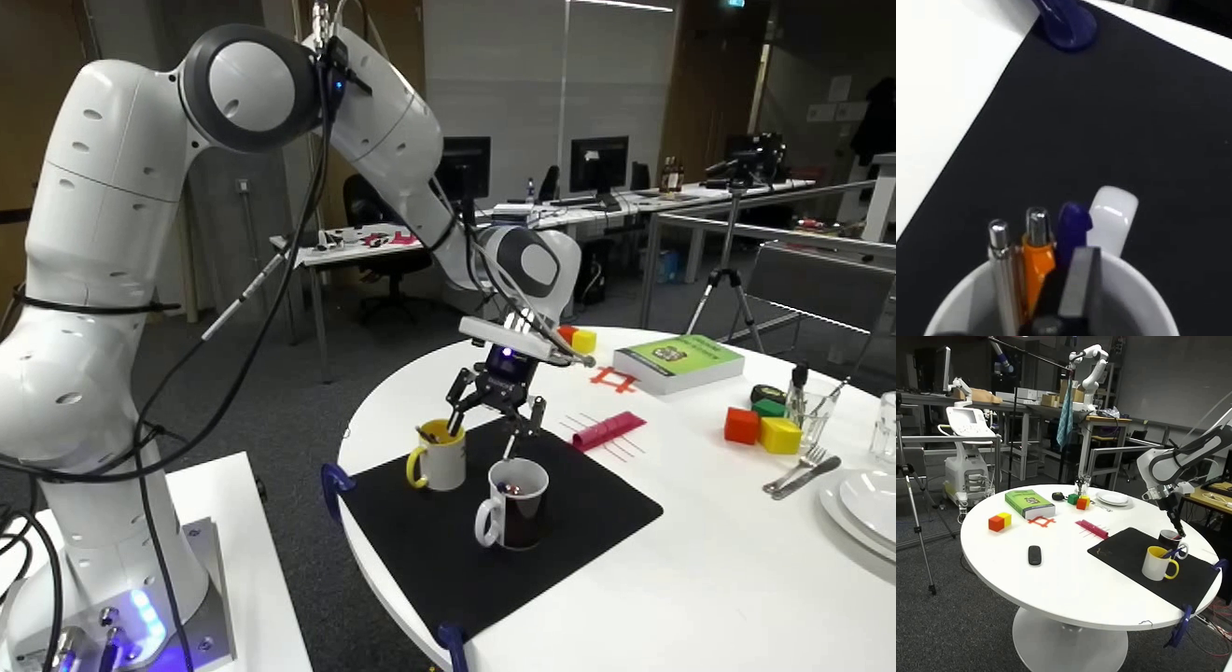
Comparing how far the blue pen located at (1073, 226) and the surface at (1123, 331) are from the camera, the nearer is the blue pen located at (1073, 226).
Comparing how far the silver pen located at (1001, 252) and the surface at (1092, 9) are from the camera, the nearer is the silver pen located at (1001, 252).
Comparing how far the surface at (933, 169) and the surface at (1055, 328) are from the camera, the nearer is the surface at (1055, 328).
Taking depth into account, the silver pen located at (1001, 252) and the surface at (1123, 331) are 2.5 in apart.
